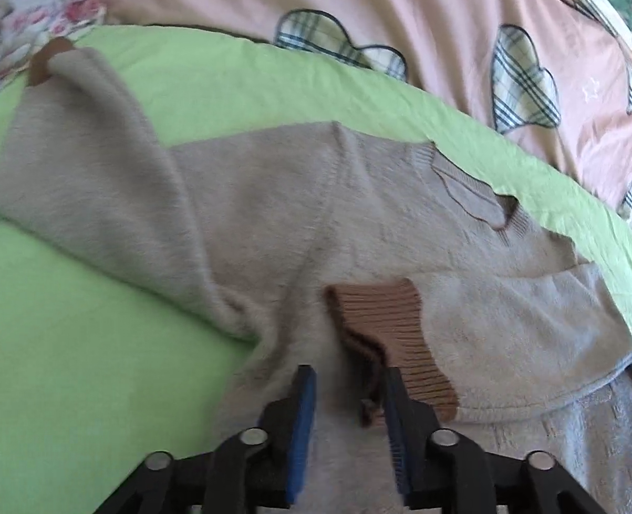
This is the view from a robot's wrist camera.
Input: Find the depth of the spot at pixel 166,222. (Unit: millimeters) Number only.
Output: 154
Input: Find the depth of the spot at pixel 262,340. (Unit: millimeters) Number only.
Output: 155
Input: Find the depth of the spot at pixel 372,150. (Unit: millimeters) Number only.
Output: 283
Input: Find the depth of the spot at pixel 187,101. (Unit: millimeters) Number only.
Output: 252
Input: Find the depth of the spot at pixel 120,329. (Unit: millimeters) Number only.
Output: 144
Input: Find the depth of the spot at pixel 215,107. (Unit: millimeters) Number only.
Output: 261
